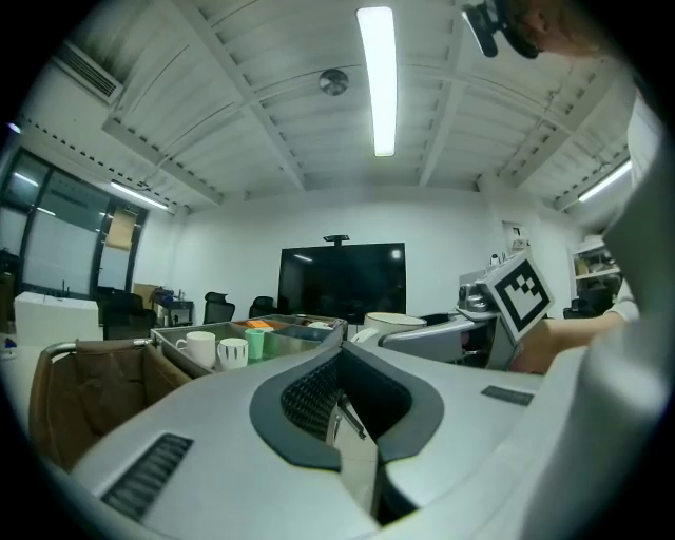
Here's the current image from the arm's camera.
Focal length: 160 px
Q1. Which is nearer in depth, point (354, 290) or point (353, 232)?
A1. point (354, 290)

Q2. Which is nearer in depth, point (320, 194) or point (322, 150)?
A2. point (322, 150)

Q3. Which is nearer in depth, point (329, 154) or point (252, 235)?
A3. point (329, 154)

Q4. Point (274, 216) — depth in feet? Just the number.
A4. 7.3

